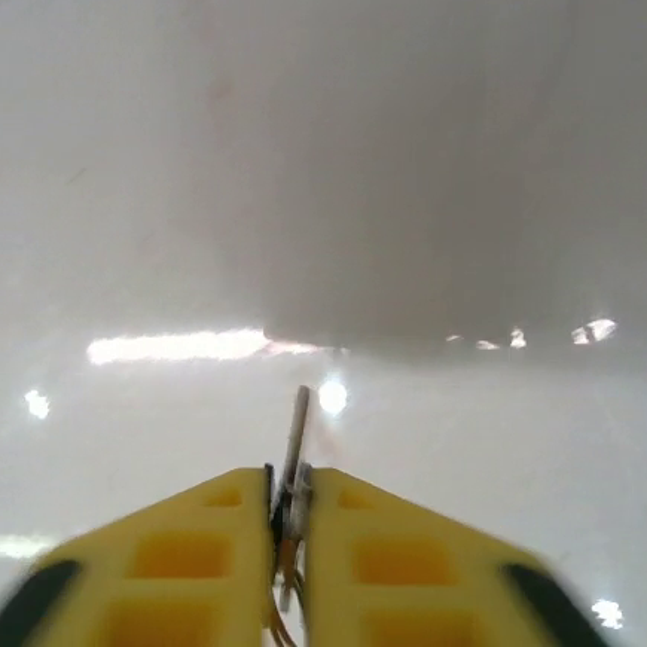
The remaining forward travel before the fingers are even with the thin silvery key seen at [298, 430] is 3 cm.
